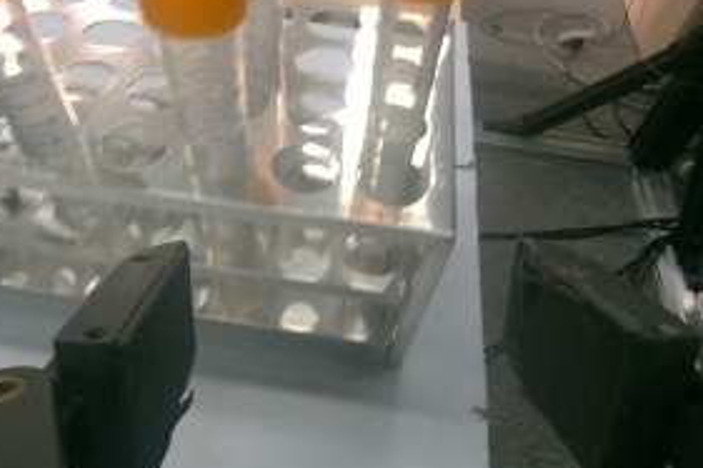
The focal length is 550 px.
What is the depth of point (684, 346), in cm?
6.8
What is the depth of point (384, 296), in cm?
16.1
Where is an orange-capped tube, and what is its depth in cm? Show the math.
Position in the image: (193, 11)
Endpoints: (143, 11), (246, 11)
Apparent size = 246 − 143 = 103 px
True size ≈ 1.9 cm
Depth = focal length × true size / apparent size = 550 × 1.9 / 103 = 10.1 cm
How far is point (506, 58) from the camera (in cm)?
150.8
